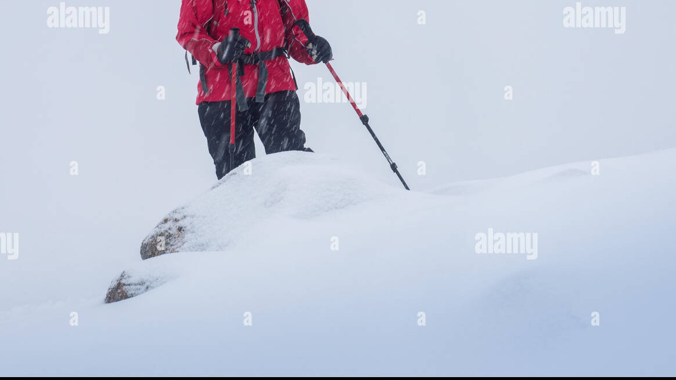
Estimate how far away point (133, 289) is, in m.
3.217
